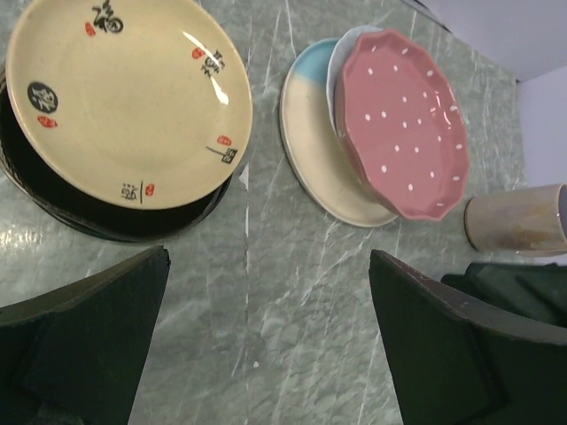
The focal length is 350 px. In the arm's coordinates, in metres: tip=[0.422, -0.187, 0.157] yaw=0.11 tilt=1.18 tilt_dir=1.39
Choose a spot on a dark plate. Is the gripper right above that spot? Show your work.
Dark plate: at (95, 217)
Where the gripper would land: (168, 268)
Offset right in the image ≈ -0.057 m
Offset up in the image ≈ 0.027 m
Image right, in the arm's axes = (cos(yaw), sin(yaw)) = (cos(0.11), sin(0.11)) = (0.994, 0.110)
Image up, in the arm's axes = (-sin(yaw), cos(yaw)) = (-0.110, 0.994)
Move = offset right · image right + offset up · image up = -0.057 · (0.994, 0.110) + 0.027 · (-0.110, 0.994) = (-0.060, 0.021) m
Target = tip + move = (0.422, -0.187) + (-0.060, 0.021) = (0.362, -0.166) m
Length of the move = √((-0.060)² + 0.021²) = 0.064 m
Lined up (within 0.02 m)? 0.064 ≥ 0.02, so no
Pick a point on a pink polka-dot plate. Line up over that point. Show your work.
Pink polka-dot plate: at (400, 126)
Where the gripper would land: (168, 268)
Offset right in the image ≈ 0.203 m
Offset up in the image ≈ 0.149 m
Image right, in the arm's axes = (cos(yaw), sin(yaw)) = (cos(0.11), sin(0.11)) = (0.994, 0.110)
Image up, in the arm's axes = (-sin(yaw), cos(yaw)) = (-0.110, 0.994)
Move = offset right · image right + offset up · image up = 0.203 · (0.994, 0.110) + 0.149 · (-0.110, 0.994) = (0.185, 0.170) m
Target = tip + move = (0.422, -0.187) + (0.185, 0.170) = (0.607, -0.017) m
Length of the move = √(0.185² + 0.170²) = 0.251 m
Lined up to begin with (within 0.02 m)? 0.251 ≥ 0.02, so no
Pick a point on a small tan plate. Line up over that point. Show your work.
Small tan plate: at (130, 97)
Where the gripper would land: (168, 268)
Offset right in the image ≈ -0.045 m
Offset up in the image ≈ 0.113 m
Image right, in the arm's axes = (cos(yaw), sin(yaw)) = (cos(0.11), sin(0.11)) = (0.994, 0.110)
Image up, in the arm's axes = (-sin(yaw), cos(yaw)) = (-0.110, 0.994)
Move = offset right · image right + offset up · image up = -0.045 · (0.994, 0.110) + 0.113 · (-0.110, 0.994) = (-0.057, 0.107) m
Target = tip + move = (0.422, -0.187) + (-0.057, 0.107) = (0.365, -0.080) m
Length of the move = √((-0.057)² + 0.107²) = 0.121 m
Lined up to begin with (within 0.02 m)? 0.121 ≥ 0.02, so no
